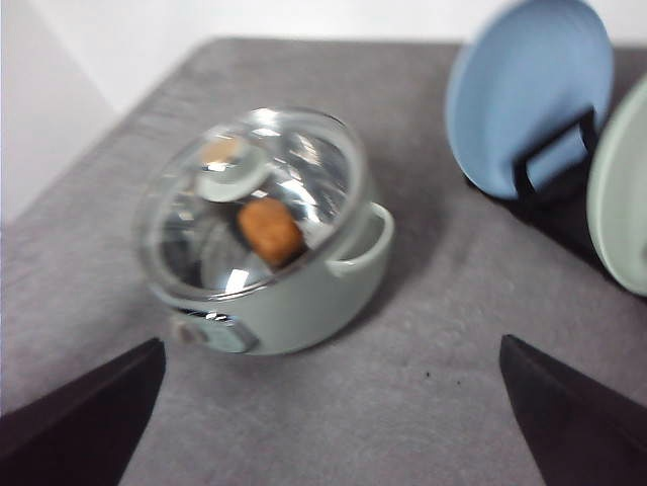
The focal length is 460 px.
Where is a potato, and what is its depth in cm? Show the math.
Location: (270, 231)
Endpoints: (250, 244), (292, 217)
Size in pixels = √((292 − 250)² + (244 − 217)²) = 50 px
Real size ≈ 5.3 cm
Distance = focal length × real size / size in pixels = 460 × 5.3 / 50 = 48.8 cm
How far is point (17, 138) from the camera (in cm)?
130.5
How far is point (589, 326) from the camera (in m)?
0.408
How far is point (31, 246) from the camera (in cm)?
74.3
